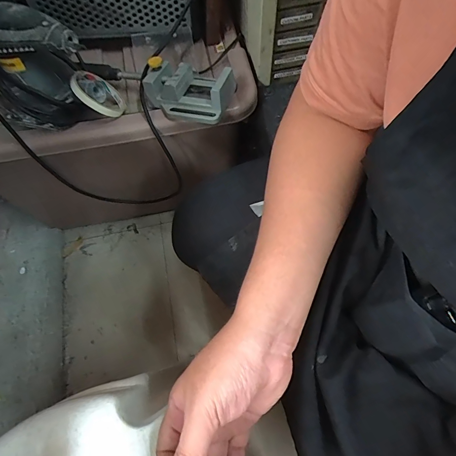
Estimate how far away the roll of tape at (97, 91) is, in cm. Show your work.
Endpoints: (72, 75), (123, 113)
Real size ≈ 10.6 cm
Size in the image = √((123 − 72)² + (113 − 75)²) = 64 px
Focal length ≈ 320 px
Depth = focal length × real size ÷ size in the image = 320 × 10.6 ÷ 64 = 53.0 cm
